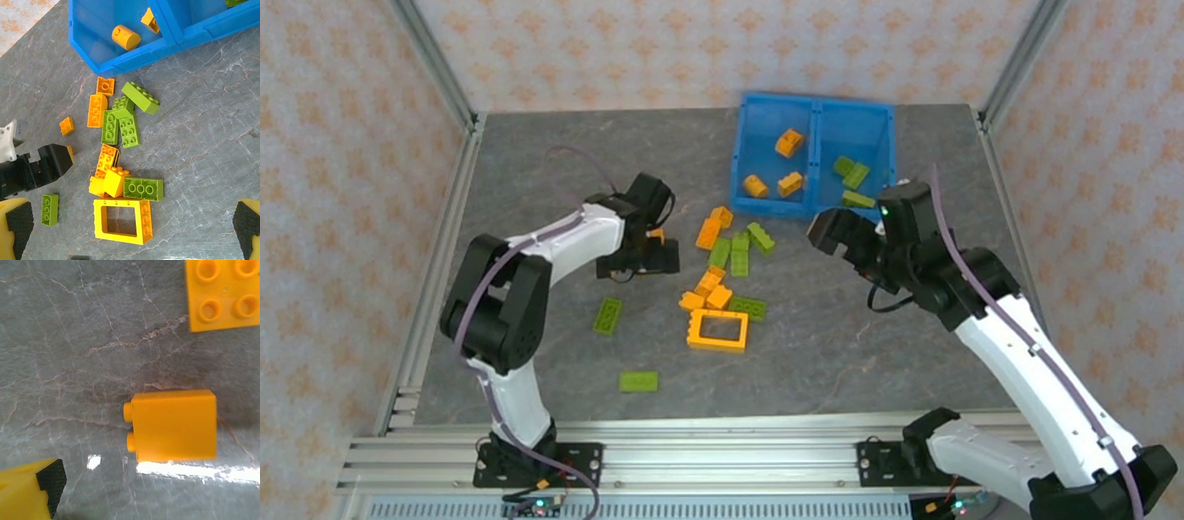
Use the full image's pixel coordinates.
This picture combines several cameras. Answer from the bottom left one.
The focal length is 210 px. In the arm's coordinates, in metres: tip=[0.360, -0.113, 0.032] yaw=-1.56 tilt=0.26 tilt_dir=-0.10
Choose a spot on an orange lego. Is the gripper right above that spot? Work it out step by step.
Orange lego: pixel (173, 425)
Going straight down, the gripper lands at: (164, 461)
Error right in the image ~ 0.004 m
Error up in the image ~ 0.018 m
Image right, in the arm's axes = (cos(yaw), sin(yaw)) = (cos(-1.56), sin(-1.56)) = (0.011, -1.000)
Image up, in the arm's axes = (-sin(yaw), cos(yaw)) = (1.000, 0.011)
Move = error right * image right + error up * image up = 0.004 * (0.011, -1.000) + 0.018 * (1.000, 0.011) = (0.018, -0.004) m
Target = tip + move = (0.360, -0.113) + (0.018, -0.004) = (0.378, -0.117) m
Distance to move = sqrt(0.018**2 + (-0.004)**2) = 0.018 m
Lined up (within 0.02 m)? 0.018 < 0.02, so yes
